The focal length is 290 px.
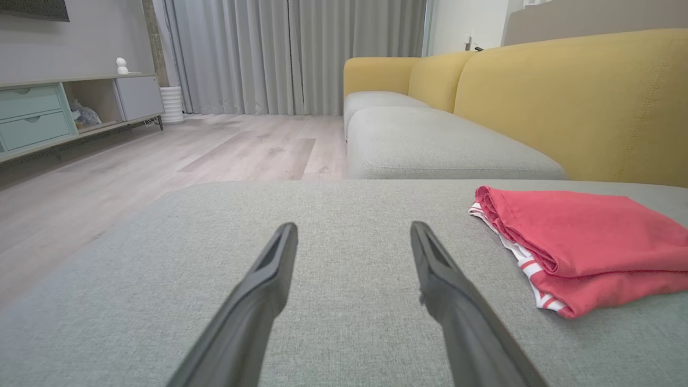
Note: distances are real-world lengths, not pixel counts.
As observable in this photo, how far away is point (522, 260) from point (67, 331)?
1.239ft

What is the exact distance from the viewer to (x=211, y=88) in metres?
3.579

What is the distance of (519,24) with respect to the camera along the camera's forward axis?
1534mm

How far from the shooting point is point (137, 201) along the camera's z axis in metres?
1.278

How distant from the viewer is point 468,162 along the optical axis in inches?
27.55

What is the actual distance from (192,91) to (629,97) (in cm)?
403.3

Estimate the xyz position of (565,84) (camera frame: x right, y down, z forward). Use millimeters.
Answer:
(645, -319, 804)

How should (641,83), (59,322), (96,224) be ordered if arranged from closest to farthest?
1. (59,322)
2. (641,83)
3. (96,224)

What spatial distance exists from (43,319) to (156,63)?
3403mm

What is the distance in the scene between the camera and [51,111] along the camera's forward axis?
161.1 cm

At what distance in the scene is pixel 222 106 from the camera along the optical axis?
365.8 cm

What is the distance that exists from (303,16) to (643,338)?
3825 millimetres

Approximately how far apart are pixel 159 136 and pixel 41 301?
265.3 centimetres

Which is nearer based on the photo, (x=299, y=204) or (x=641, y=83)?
(x=299, y=204)

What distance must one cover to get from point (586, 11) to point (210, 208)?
1.530 meters

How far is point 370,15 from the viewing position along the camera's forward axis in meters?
3.303

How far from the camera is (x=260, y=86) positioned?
3578 millimetres

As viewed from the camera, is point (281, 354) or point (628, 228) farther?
point (628, 228)

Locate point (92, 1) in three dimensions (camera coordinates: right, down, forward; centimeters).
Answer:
(-198.8, -152.2, 224.6)

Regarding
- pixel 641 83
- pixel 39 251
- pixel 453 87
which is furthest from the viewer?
pixel 453 87

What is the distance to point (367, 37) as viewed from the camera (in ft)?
11.095

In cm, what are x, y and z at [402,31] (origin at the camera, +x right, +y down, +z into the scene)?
(67.9, -188.7, 336.7)

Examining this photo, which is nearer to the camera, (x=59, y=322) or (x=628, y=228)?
(x=59, y=322)
